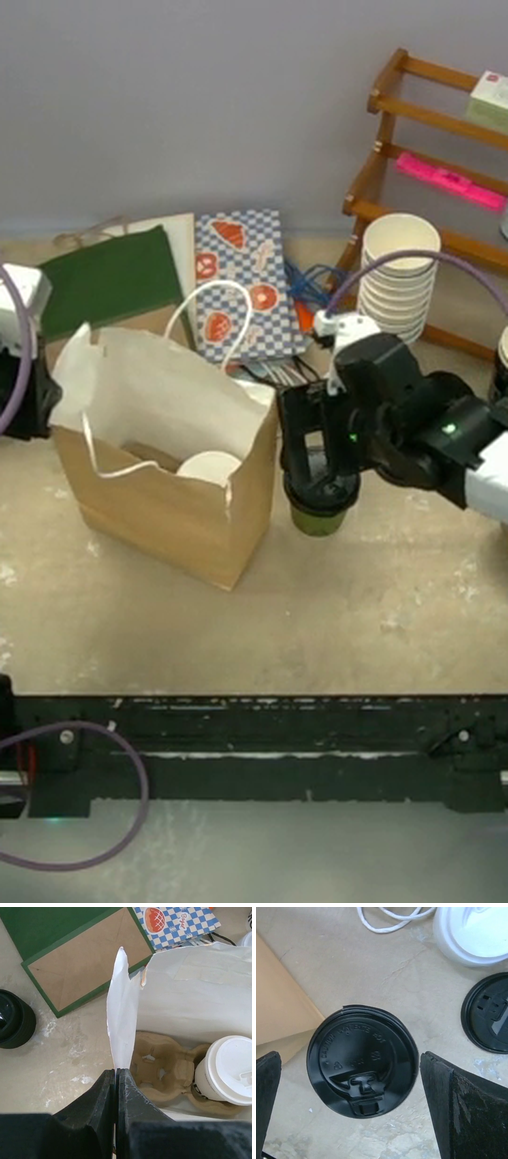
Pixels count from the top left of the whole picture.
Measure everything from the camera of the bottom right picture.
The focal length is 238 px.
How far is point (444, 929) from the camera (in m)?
0.228
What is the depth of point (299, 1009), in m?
0.270
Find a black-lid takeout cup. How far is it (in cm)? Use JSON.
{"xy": [363, 1061], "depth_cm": 17.5}
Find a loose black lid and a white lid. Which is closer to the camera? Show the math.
Loose black lid: pixel (507, 1013), depth: about 24.7 cm
White lid: pixel (488, 924), depth: about 21.4 cm
Depths: 21.4 < 24.7
Closer to the camera: white lid
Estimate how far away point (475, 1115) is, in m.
0.084
